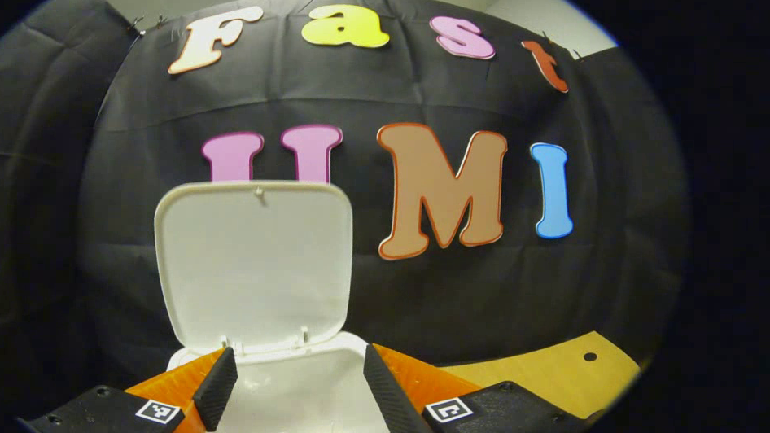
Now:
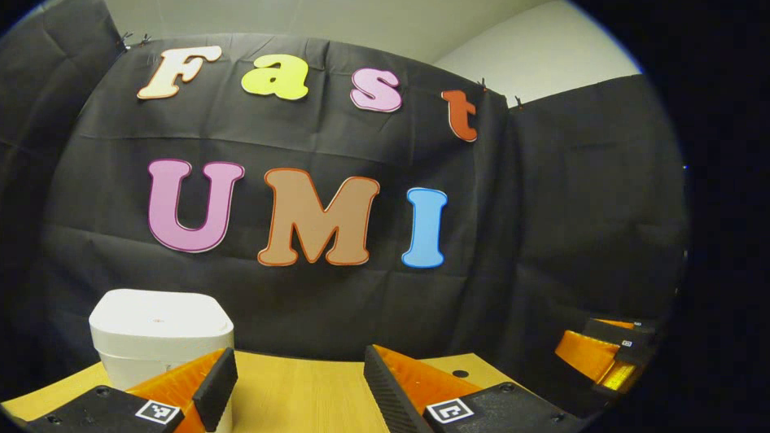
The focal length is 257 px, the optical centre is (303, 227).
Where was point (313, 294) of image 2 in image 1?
[442, 287]
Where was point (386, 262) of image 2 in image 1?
[520, 236]
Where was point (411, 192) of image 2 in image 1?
[534, 148]
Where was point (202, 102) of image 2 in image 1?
[257, 62]
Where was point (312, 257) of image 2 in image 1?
[444, 240]
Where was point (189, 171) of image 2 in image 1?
[261, 145]
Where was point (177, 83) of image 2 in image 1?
[217, 48]
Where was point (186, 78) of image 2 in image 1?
[228, 42]
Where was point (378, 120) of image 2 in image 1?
[479, 67]
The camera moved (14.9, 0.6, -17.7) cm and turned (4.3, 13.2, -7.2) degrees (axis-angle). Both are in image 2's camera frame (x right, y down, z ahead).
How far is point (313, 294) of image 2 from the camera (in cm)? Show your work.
In image 1: (442, 287)
Lens distortion: too large to triangulate
Estimated depth ≈ 70.5 cm
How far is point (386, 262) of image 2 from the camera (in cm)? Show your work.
In image 1: (520, 236)
Lens distortion: too large to triangulate
Estimated depth ≈ 70.3 cm
